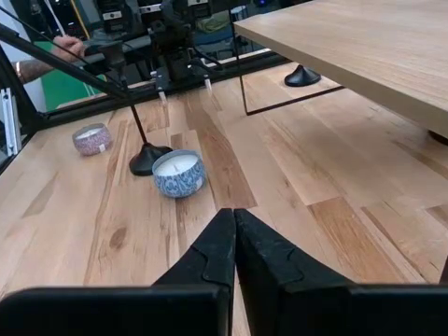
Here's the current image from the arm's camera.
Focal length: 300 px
Sideways adjustment for the white candle @ (178,163)?
4.7 centimetres to the left
At what distance from the camera does the white candle @ (178,163) appear?
about 36.8 centimetres
